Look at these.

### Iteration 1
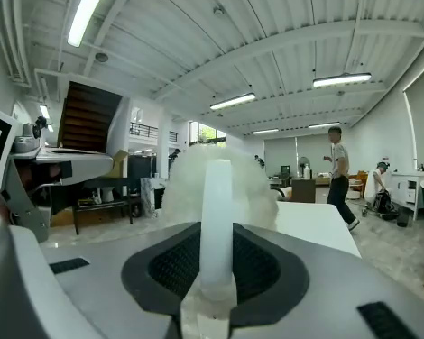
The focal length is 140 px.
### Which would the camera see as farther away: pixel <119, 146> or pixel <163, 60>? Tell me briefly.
That's pixel <119, 146>.

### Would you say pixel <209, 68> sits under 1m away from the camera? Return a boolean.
false

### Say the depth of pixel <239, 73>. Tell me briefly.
About 2.36m.


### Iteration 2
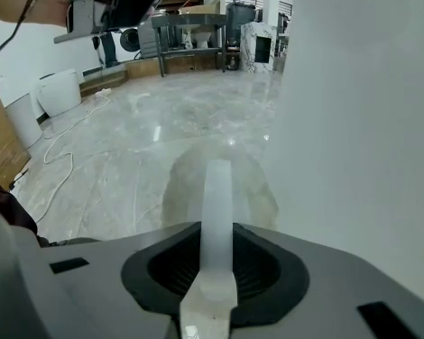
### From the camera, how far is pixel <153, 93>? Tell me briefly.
I'd say 1.10m.

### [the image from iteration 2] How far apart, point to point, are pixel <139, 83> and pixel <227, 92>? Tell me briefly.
Roughly 1.37m in a straight line.

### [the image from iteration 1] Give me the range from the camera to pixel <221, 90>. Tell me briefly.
That's 3.05m.

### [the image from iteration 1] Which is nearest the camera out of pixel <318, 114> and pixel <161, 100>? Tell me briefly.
Pixel <161, 100> is closer to the camera.

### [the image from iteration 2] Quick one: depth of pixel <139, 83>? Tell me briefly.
The camera is 1.55m from pixel <139, 83>.

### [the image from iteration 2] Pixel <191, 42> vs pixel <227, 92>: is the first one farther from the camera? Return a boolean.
true

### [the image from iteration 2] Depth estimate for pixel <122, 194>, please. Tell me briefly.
That's 0.36m.

